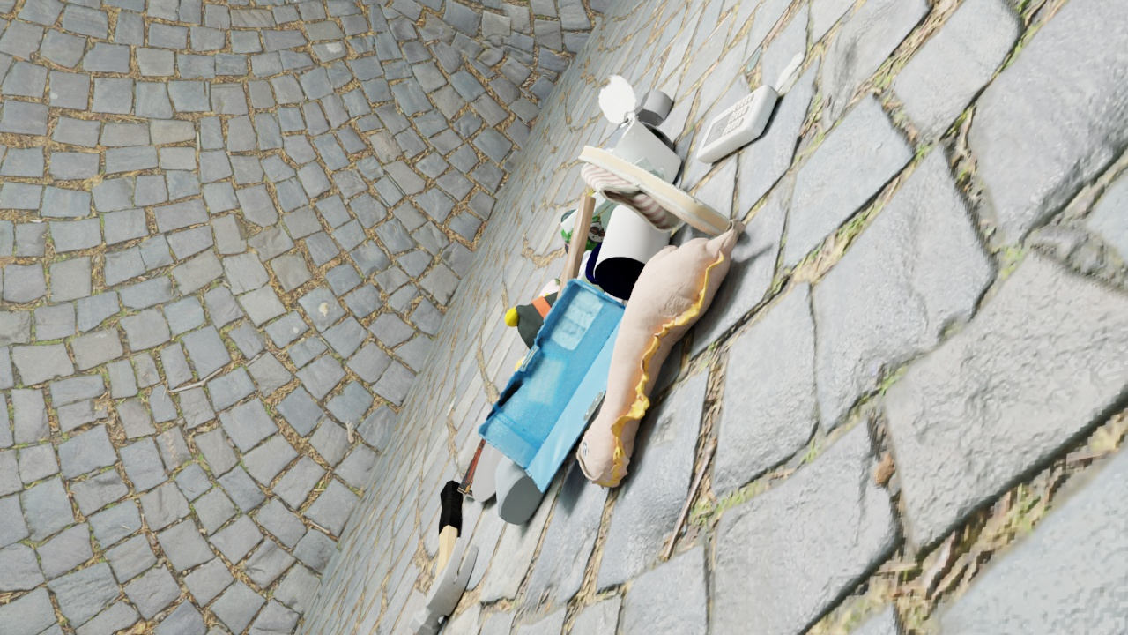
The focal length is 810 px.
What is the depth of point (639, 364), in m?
0.75
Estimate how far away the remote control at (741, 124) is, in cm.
95.1
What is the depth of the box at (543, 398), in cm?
94.8
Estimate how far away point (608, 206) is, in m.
1.21
